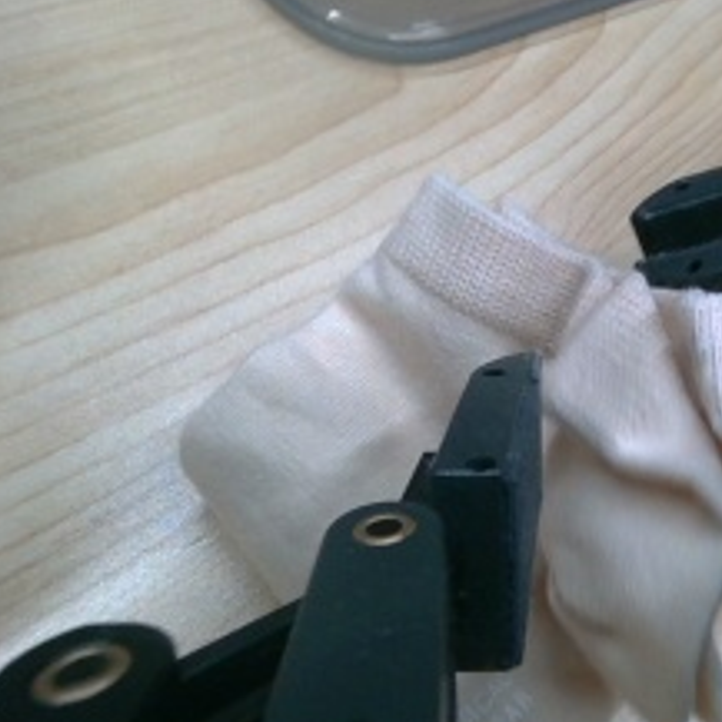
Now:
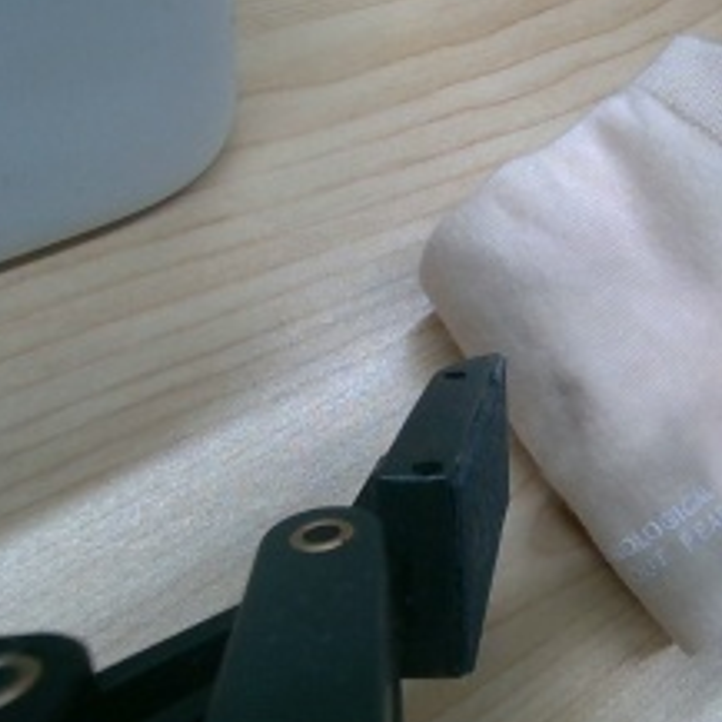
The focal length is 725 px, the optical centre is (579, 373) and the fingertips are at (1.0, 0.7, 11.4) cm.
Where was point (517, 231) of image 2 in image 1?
[274, 422]
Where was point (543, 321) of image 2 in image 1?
[312, 518]
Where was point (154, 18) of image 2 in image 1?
out of view
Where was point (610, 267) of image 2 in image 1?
[381, 449]
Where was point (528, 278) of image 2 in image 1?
[290, 473]
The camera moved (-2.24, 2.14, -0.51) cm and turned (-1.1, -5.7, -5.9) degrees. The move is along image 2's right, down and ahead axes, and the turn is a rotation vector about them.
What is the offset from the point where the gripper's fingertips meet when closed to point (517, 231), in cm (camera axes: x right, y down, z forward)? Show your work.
Same point in image 1: (274, 422)
Lens distortion: small
With the camera's turn undone = (274, 422) rotated by (1.1, 5.7, 5.9) degrees = (353, 380)
Disparity in x = 353 − 517 = -164 px
Pixels from centre = 353 − 579 = -226 px
Depth = (focal length × move right − pixels from centre × move ahead) / disparity = (725 × (-2.24) − (-226) × (-0.51)) / (-164) = (-1624 − 115.26) / (-164) = -1739.26 / (-164) = 10.6 cm
Right of the camera = (x − centre x) × depth / focal length = (517 − 579) × 10.6 / 725 = -0.9 cm
Down from the camera = (y − centre y) × depth / focal length = (231 − 373) × 10.6 / 725 = -2.1 cm
From the fingertips = (right, down, depth) − fingertips = (-0.9, -2.1, 10.6) − (1.0, 0.7, 11.4) = (-1.9, -2.8, -0.8) cm
Is that point where the fingertips would close? no
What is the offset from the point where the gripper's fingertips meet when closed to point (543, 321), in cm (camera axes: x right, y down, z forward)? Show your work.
Same point in image 1: (312, 518)
Lens distortion: small
With the camera's turn undone = (312, 518) rotated by (1.1, 5.7, 5.9) degrees = (380, 476)
Disparity in x = 380 − 543 = -163 px
Pixels from centre = 380 − 579 = -199 px
Depth = (focal length × move right − pixels from centre × move ahead) / disparity = (725 × (-2.24) − (-199) × (-0.51)) / (-163) = (-1624 − 101.49) / (-163) = -1725.49 / (-163) = 10.6 cm
Right of the camera = (x − centre x) × depth / focal length = (543 − 579) × 10.6 / 725 = -0.5 cm
Down from the camera = (y − centre y) × depth / focal length = (321 − 373) × 10.6 / 725 = -0.8 cm
From the fingertips = (right, down, depth) − fingertips = (-0.5, -0.8, 10.6) − (1.0, 0.7, 11.4) = (-1.5, -1.5, -0.8) cm
Is that point where the fingertips would close? maybe
